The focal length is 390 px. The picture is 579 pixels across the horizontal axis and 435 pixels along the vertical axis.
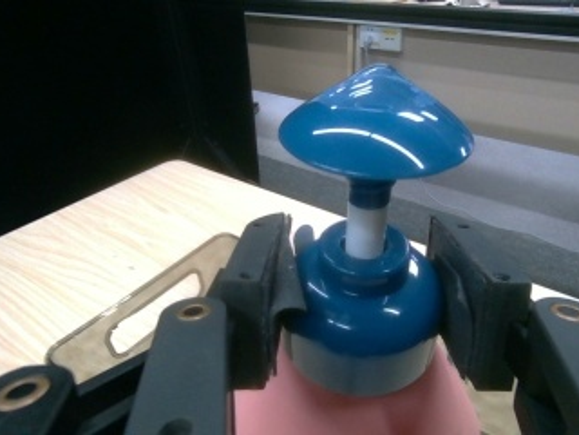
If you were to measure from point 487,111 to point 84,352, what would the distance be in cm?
153.5

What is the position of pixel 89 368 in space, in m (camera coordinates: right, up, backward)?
(-0.136, -0.103, -0.278)

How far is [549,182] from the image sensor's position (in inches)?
71.72

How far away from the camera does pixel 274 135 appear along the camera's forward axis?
2.382 meters

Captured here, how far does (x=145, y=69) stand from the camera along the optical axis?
4.167ft

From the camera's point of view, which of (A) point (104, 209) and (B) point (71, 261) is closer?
(B) point (71, 261)

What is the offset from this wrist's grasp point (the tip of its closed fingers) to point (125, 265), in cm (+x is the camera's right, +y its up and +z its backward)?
(-19.4, -4.4, -32.9)

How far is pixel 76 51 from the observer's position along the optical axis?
3.501ft

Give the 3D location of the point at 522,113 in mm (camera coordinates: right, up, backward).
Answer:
(844, 378, -1357)

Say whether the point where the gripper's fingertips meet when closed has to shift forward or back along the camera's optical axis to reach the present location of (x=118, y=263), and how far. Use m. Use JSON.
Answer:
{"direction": "forward", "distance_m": 0.332}

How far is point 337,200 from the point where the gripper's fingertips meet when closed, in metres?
1.726

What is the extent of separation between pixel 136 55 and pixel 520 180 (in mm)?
1742

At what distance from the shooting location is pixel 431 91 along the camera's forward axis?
4.931 feet

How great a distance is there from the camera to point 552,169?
75.36 inches

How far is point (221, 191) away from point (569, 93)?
129.6 centimetres

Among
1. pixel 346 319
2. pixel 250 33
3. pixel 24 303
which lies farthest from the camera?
pixel 250 33

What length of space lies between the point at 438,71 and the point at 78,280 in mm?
1431

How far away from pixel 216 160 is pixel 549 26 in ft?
3.977

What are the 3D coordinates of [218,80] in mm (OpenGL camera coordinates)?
(-249, 483, -1408)

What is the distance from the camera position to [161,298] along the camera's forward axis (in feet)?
1.271

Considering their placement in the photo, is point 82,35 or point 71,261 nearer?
point 71,261

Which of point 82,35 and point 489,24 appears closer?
point 82,35

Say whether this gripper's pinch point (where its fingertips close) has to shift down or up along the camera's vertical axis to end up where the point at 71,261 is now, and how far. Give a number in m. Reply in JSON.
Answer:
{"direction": "down", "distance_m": 0.040}

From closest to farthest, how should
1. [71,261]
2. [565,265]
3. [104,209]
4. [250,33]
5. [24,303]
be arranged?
[24,303], [71,261], [104,209], [565,265], [250,33]

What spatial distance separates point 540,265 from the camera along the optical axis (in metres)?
1.379

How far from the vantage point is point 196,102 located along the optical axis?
4.713ft

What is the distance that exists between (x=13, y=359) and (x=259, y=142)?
2.052m
